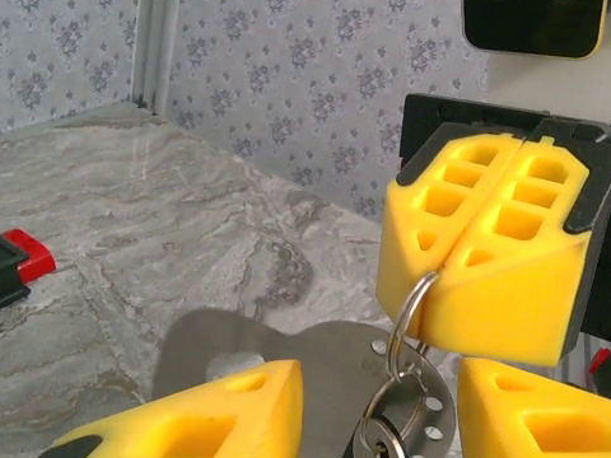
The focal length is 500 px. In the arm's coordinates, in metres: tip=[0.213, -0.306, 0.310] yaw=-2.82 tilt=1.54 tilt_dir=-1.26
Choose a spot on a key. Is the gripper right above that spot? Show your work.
Key: pixel (381, 454)
Where the gripper would land: below the picture
Error right in the picture ≈ 0.008 m
Error up in the picture ≈ 0.003 m
Picture right, in the arm's axes = (cos(yaw), sin(yaw)) = (cos(-2.82), sin(-2.82)) = (-0.949, -0.316)
Picture up, in the arm's axes = (-sin(yaw), cos(yaw)) = (0.316, -0.949)
Move = error right × picture right + error up × picture up = 0.008 × (-0.949, -0.316) + 0.003 × (0.316, -0.949) = (-0.007, -0.005) m
Goal = tip + move = (0.213, -0.306) + (-0.007, -0.005) = (0.206, -0.311) m
Length of the move = √((-0.007)² + (-0.005)²) = 0.009 m
Lined up (within 0.02 m)? 0.009 < 0.02, so yes
